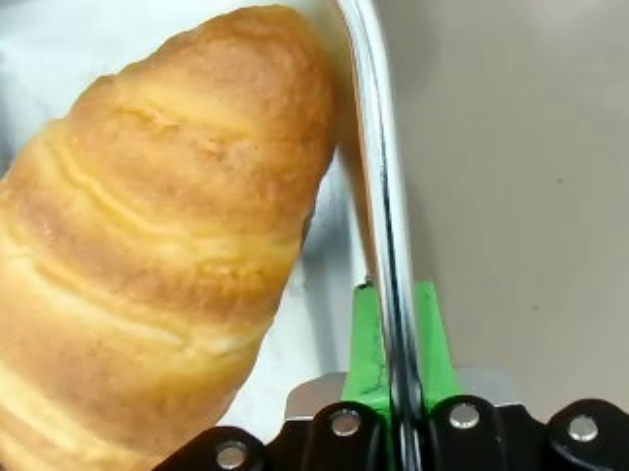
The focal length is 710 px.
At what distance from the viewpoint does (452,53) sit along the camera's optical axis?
0.149m

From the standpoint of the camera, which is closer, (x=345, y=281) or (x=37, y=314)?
(x=37, y=314)

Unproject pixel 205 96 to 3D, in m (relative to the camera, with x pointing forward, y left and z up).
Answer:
(0.134, 0.021, 0.026)

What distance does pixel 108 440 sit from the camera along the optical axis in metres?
0.144

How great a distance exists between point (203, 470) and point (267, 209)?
2.22 inches

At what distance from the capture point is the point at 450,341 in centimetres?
17.8

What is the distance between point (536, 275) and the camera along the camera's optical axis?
0.165m

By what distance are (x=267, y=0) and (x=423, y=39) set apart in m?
0.036

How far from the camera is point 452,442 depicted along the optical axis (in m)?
0.102

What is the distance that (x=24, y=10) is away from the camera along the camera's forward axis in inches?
6.51

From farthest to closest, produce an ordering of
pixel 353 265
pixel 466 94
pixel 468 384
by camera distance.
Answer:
pixel 353 265 → pixel 466 94 → pixel 468 384

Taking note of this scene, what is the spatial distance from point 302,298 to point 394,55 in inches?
2.62

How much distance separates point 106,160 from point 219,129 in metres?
0.024

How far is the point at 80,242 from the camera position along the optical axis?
13.6 centimetres

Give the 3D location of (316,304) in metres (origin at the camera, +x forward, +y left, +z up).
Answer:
(0.182, 0.000, -0.018)

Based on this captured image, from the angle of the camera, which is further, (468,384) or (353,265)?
(353,265)

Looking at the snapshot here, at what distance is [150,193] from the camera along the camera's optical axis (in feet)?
0.446

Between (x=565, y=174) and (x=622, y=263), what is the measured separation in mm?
27

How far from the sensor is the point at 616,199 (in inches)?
6.04

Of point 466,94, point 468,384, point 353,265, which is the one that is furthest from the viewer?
point 353,265

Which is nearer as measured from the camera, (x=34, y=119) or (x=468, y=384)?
(x=468, y=384)

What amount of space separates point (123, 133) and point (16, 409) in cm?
6.5

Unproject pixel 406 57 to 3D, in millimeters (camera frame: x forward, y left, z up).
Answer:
(152, -20, 39)
